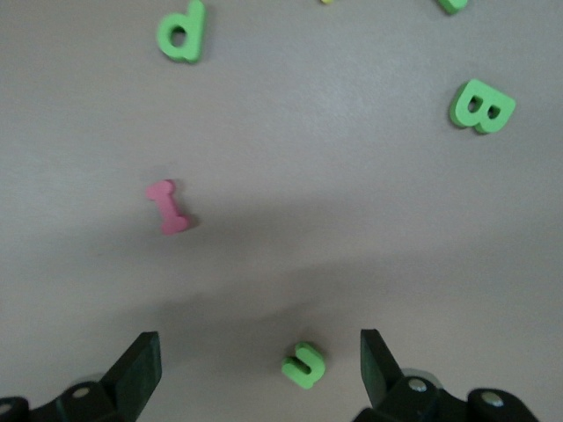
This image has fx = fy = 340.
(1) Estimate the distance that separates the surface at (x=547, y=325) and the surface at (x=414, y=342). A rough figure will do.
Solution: 88 millimetres
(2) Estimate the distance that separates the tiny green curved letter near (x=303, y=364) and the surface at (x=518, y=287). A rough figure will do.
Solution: 150 millimetres
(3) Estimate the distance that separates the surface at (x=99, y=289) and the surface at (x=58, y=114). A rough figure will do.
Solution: 114 millimetres
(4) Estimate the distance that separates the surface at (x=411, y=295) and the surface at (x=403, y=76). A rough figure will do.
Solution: 138 millimetres
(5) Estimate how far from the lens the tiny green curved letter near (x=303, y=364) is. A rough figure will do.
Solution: 230 millimetres
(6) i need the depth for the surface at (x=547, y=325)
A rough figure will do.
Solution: 223 millimetres
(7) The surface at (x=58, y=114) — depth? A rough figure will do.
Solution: 209 millimetres
